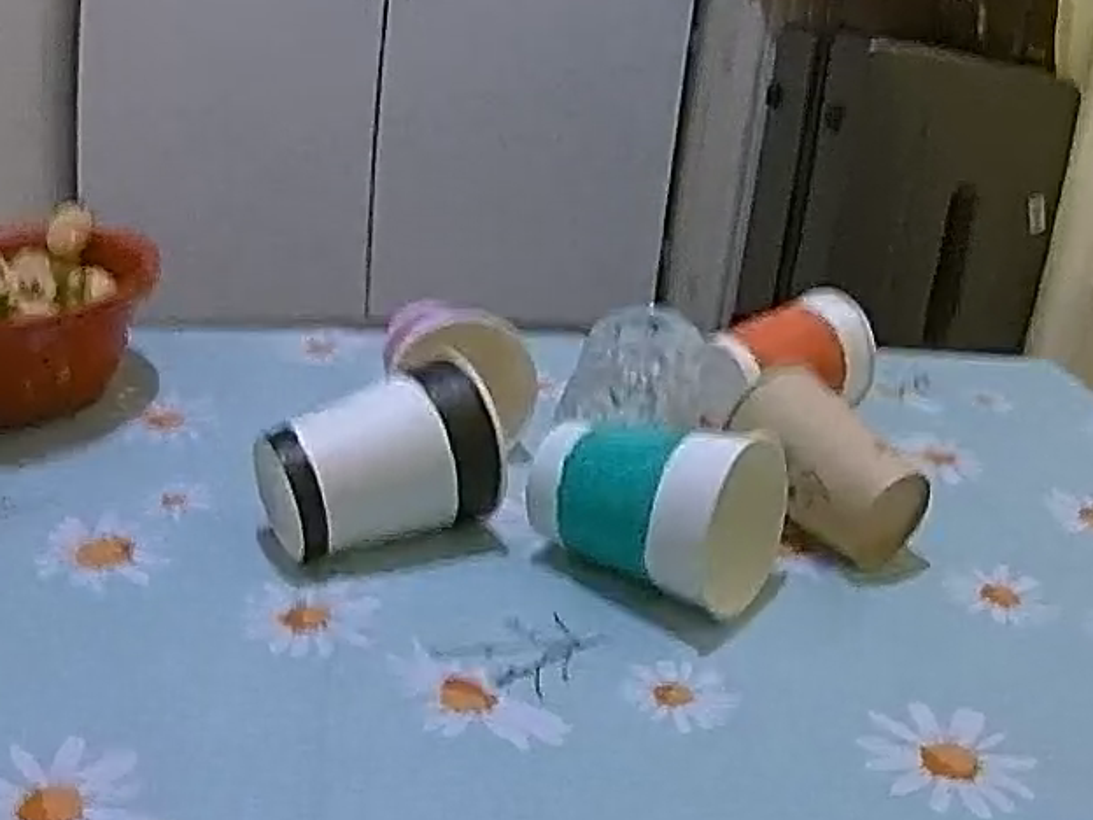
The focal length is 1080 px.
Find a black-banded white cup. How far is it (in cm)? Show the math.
Location: (405, 451)
Endpoints: (259, 490), (500, 429)
Size in the image = √((500 − 259)² + (490 − 429)²) = 249 px
Actual size ≈ 10.2 cm
Distance = focal length × actual size ÷ size in the image = 1080 × 10.2 ÷ 249 = 44.2 cm
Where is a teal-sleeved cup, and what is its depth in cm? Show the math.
Location: (659, 507)
Endpoints: (527, 511), (781, 529)
Size in the image = √((781 − 527)² + (529 − 511)²) = 255 px
Actual size ≈ 10.5 cm
Distance = focal length × actual size ÷ size in the image = 1080 × 10.5 ÷ 255 = 44.5 cm
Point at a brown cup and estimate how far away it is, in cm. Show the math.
Location: (853, 491)
Endpoints: (745, 394), (908, 540)
Size in the image = √((908 − 745)² + (540 − 394)²) = 219 px
Actual size ≈ 10.1 cm
Distance = focal length × actual size ÷ size in the image = 1080 × 10.1 ÷ 219 = 49.8 cm
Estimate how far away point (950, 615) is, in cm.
46.4
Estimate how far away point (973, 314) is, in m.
1.456
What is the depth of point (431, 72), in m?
1.586
